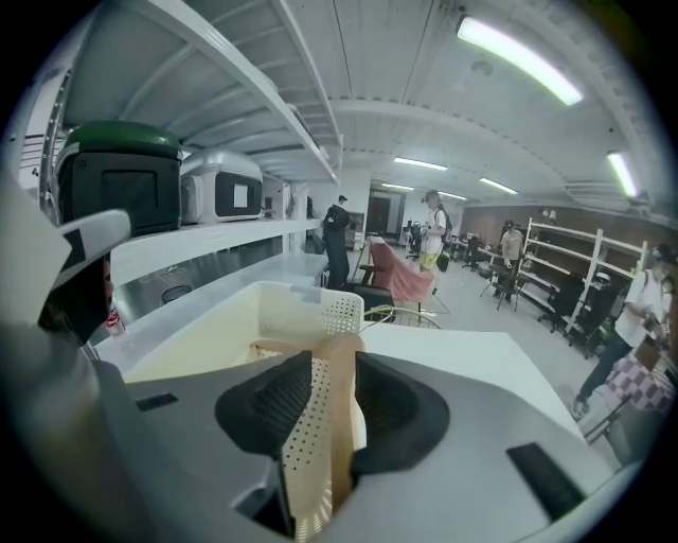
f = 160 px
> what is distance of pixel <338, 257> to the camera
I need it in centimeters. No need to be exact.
116 centimeters.
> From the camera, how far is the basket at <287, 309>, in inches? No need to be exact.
Roughly 14 inches from the viewpoint.
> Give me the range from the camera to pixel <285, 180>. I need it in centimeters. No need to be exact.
Looks like 156 centimeters.
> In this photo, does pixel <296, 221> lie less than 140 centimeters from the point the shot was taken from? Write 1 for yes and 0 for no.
1
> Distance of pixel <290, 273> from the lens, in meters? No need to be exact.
Depth: 1.22 meters.
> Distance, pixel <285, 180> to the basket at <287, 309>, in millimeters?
1694 millimeters or so.
